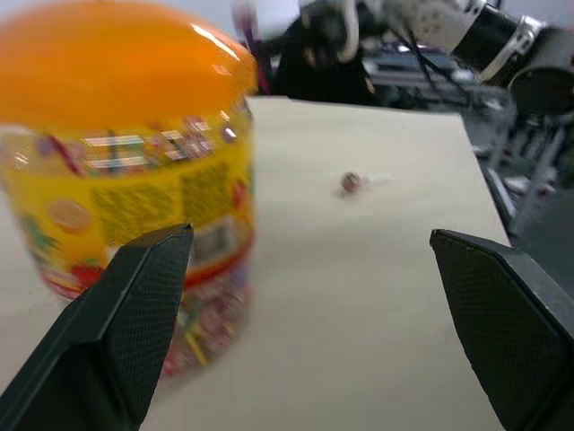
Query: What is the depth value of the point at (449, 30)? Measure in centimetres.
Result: 34.1
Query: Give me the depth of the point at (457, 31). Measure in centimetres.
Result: 34.0
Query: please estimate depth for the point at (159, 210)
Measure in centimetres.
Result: 15.8
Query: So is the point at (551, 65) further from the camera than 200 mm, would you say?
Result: yes
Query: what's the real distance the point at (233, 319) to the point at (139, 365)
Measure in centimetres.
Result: 16.9
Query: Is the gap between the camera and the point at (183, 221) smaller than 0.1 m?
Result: no
